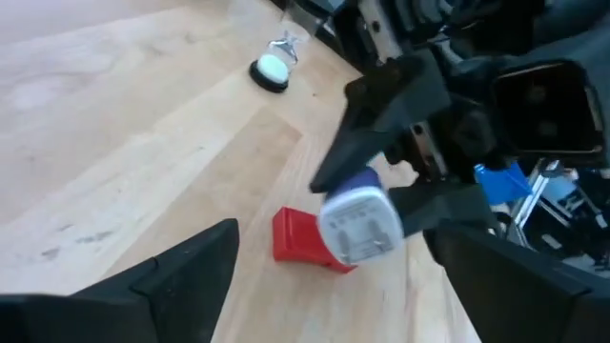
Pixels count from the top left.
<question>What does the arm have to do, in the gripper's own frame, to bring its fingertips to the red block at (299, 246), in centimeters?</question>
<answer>left by 1.5, down by 5.6, forward by 7.5</answer>
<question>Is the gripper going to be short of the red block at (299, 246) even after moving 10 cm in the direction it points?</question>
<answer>nope</answer>
